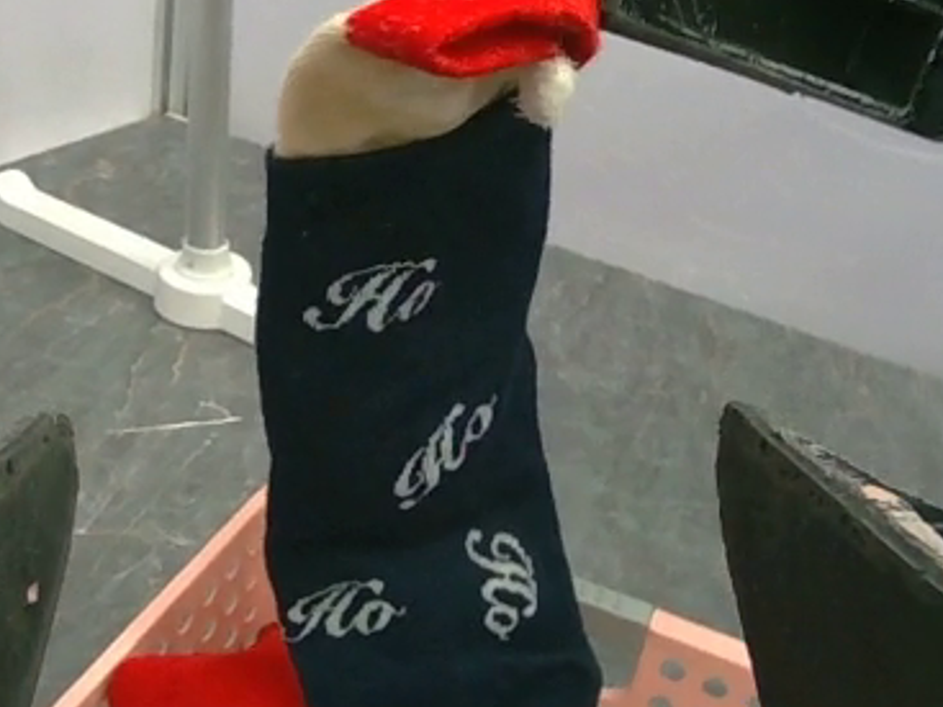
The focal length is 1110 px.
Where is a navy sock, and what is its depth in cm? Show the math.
Pixel: (417, 543)
Opposite edges: (269, 489), (546, 462)
Size in the image = sqrt((546 - 269)^2 + (489 - 462)^2) = 278 px
Physical size: about 7.1 cm
Distance from the camera = focal length * physical size / size in the image = 1110 * 7.1 / 278 = 28.3 cm
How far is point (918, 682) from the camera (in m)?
0.090
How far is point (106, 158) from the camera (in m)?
0.877
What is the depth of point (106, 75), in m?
0.952
